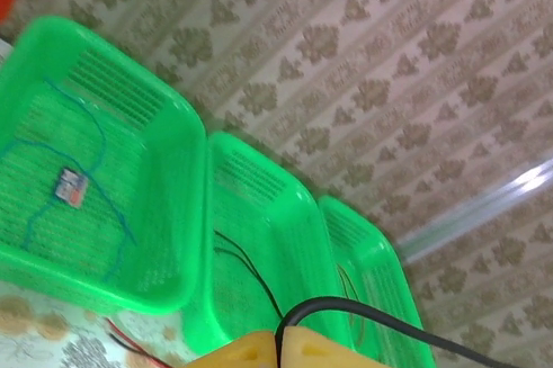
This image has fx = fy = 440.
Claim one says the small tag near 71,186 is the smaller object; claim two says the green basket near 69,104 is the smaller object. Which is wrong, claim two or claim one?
claim two
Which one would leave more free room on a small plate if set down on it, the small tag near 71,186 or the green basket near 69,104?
the small tag
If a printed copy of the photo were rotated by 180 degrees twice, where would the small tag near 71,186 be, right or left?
left
